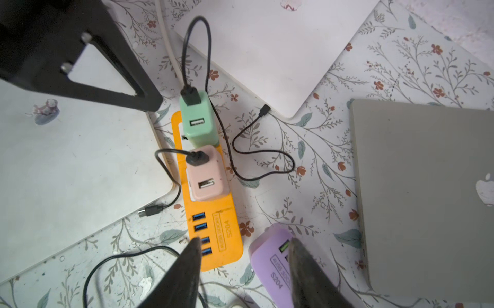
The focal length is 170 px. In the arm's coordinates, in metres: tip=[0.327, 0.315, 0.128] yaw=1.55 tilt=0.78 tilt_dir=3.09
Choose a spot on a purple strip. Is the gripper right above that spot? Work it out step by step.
Purple strip: pixel (273, 259)
Where the gripper would land: (243, 229)
Offset right in the picture ≈ 0.029 m
Offset up in the picture ≈ -0.022 m
Picture right, in the arm's axes = (cos(yaw), sin(yaw)) = (cos(1.55), sin(1.55)) = (0.021, 1.000)
Picture up, in the arm's axes = (-sin(yaw), cos(yaw)) = (-1.000, 0.021)
Move = offset right × picture right + offset up × picture up = 0.029 × (0.021, 1.000) + (-0.022) × (-1.000, 0.021) = (0.023, 0.029) m
Target = tip + move = (0.327, 0.315) + (0.023, 0.029) = (0.350, 0.344) m
Length of the move = √(0.023² + 0.029²) = 0.037 m
Lined up (within 0.02 m)? 0.037 ≥ 0.02, so no
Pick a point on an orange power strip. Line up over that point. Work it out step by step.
Orange power strip: pixel (230, 213)
Where the gripper would land: (243, 229)
Offset right in the picture ≈ -0.013 m
Offset up in the picture ≈ 0.017 m
Picture right, in the arm's axes = (cos(yaw), sin(yaw)) = (cos(1.55), sin(1.55)) = (0.021, 1.000)
Picture up, in the arm's axes = (-sin(yaw), cos(yaw)) = (-1.000, 0.021)
Move = offset right × picture right + offset up × picture up = -0.013 × (0.021, 1.000) + 0.017 × (-1.000, 0.021) = (-0.017, -0.013) m
Target = tip + move = (0.327, 0.315) + (-0.017, -0.013) = (0.310, 0.302) m
Length of the move = √((-0.017)² + (-0.013)²) = 0.021 m
Lined up to begin with (within 0.02 m)? 0.021 ≥ 0.02, so no
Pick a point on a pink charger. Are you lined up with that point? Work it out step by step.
Pink charger: pixel (206, 173)
Where the gripper would land: (243, 229)
Offset right in the picture ≈ -0.031 m
Offset up in the picture ≈ 0.045 m
Picture right, in the arm's axes = (cos(yaw), sin(yaw)) = (cos(1.55), sin(1.55)) = (0.021, 1.000)
Picture up, in the arm's axes = (-sin(yaw), cos(yaw)) = (-1.000, 0.021)
Move = offset right × picture right + offset up × picture up = -0.031 × (0.021, 1.000) + 0.045 × (-1.000, 0.021) = (-0.046, -0.030) m
Target = tip + move = (0.327, 0.315) + (-0.046, -0.030) = (0.281, 0.285) m
Length of the move = √((-0.046)² + (-0.030)²) = 0.055 m
Lined up (within 0.02 m)? 0.055 ≥ 0.02, so no
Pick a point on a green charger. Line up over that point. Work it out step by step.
Green charger: pixel (198, 124)
Where the gripper would land: (243, 229)
Offset right in the picture ≈ -0.041 m
Offset up in the picture ≈ 0.084 m
Picture right, in the arm's axes = (cos(yaw), sin(yaw)) = (cos(1.55), sin(1.55)) = (0.021, 1.000)
Picture up, in the arm's axes = (-sin(yaw), cos(yaw)) = (-1.000, 0.021)
Move = offset right × picture right + offset up × picture up = -0.041 × (0.021, 1.000) + 0.084 × (-1.000, 0.021) = (-0.085, -0.039) m
Target = tip + move = (0.327, 0.315) + (-0.085, -0.039) = (0.242, 0.276) m
Length of the move = √((-0.085)² + (-0.039)²) = 0.094 m
Lined up to begin with (within 0.02 m)? 0.094 ≥ 0.02, so no
